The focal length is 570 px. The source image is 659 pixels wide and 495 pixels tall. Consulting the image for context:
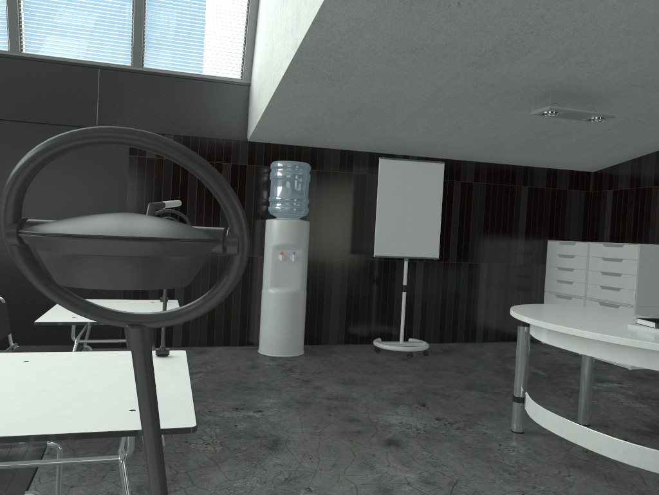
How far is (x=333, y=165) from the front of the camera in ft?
18.8

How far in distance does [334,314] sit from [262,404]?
214cm

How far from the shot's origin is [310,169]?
17.4 ft

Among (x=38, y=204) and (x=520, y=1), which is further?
(x=38, y=204)

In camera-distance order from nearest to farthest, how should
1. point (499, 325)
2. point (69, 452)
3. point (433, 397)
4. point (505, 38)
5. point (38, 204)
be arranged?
point (69, 452) → point (505, 38) → point (433, 397) → point (38, 204) → point (499, 325)

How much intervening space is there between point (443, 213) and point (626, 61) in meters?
2.58

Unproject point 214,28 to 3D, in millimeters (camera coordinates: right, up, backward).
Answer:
(-1058, 2018, -5254)

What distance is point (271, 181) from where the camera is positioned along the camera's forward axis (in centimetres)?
526

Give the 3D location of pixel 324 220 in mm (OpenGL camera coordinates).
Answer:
(-48, 268, -5724)

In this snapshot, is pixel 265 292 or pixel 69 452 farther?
pixel 265 292

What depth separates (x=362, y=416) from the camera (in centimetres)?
362

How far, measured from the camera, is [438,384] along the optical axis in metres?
4.46

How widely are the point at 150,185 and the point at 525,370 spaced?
3595mm

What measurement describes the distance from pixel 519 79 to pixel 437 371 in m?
2.44

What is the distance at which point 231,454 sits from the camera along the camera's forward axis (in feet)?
9.58

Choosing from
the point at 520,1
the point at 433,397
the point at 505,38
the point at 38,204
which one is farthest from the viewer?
the point at 38,204

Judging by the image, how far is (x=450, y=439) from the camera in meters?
3.26

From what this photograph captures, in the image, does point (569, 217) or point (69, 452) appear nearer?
point (69, 452)

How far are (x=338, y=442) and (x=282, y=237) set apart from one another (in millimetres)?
2350

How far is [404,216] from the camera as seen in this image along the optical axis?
5.54 meters

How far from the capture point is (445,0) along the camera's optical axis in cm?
309

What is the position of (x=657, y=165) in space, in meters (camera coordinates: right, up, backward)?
(3.33, 0.83, -5.80)

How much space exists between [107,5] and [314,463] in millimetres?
4283
